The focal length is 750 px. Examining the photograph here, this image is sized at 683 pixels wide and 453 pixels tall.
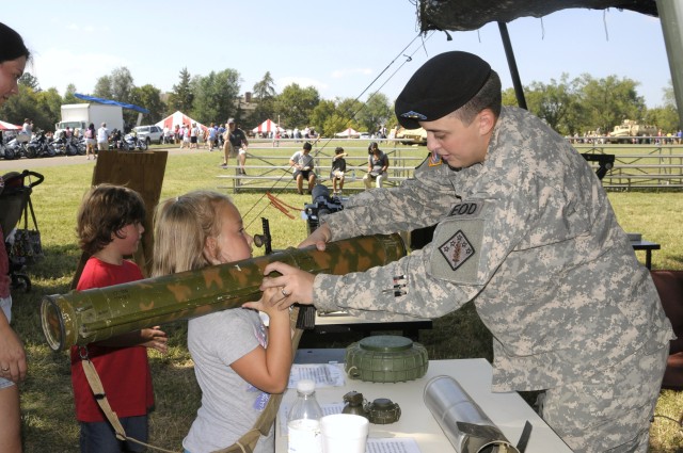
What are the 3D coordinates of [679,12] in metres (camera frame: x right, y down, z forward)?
(0.79, -0.50, 1.75)

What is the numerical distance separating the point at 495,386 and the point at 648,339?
0.53 meters

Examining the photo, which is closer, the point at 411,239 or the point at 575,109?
the point at 411,239

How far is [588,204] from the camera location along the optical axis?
2398mm

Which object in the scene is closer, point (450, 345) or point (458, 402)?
point (458, 402)

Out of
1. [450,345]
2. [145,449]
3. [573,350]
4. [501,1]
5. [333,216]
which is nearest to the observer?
[573,350]

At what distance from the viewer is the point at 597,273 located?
2.40m

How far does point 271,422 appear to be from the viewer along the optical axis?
2.48m

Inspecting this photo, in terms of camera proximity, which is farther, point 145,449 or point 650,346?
point 145,449

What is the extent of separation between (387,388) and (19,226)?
1205cm

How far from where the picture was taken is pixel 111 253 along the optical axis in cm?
352

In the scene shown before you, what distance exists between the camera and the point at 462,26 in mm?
6172

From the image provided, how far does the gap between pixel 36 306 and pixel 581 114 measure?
7728cm

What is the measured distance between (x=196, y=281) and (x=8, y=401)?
111 cm

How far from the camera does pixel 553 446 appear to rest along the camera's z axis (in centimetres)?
242

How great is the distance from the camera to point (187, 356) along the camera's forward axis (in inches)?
254

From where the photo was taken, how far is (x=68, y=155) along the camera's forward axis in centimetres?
4400

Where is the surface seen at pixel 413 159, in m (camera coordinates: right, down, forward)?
(2.38, -2.22, 24.73)

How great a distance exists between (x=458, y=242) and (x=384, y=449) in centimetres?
74

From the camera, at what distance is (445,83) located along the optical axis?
7.27 ft

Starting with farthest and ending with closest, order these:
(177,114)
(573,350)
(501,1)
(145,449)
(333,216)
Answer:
1. (177,114)
2. (501,1)
3. (145,449)
4. (333,216)
5. (573,350)

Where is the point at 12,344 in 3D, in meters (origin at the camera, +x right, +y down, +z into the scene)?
(-1.17, 0.42, 2.65)

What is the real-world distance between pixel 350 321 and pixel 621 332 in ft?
9.38
